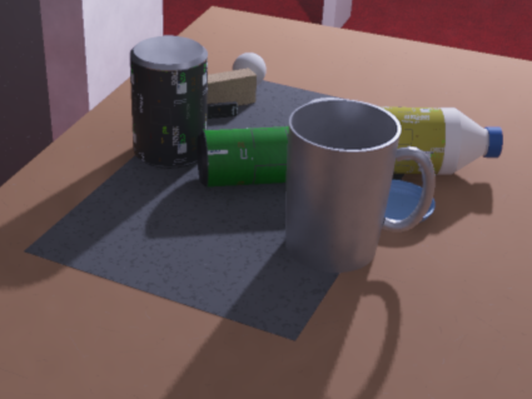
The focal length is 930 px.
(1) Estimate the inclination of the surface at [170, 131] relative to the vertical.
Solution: 0°
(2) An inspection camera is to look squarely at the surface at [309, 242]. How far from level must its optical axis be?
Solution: 4°
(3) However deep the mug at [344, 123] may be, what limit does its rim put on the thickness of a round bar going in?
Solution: 3.4 inches
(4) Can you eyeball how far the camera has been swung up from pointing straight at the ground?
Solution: 58°
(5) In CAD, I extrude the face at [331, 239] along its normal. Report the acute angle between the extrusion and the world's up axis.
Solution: 87°
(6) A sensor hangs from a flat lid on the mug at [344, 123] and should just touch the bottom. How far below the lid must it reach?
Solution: 4.4 inches
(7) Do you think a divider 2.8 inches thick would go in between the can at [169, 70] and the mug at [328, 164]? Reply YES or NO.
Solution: YES
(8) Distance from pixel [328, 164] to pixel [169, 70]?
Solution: 8.3 inches
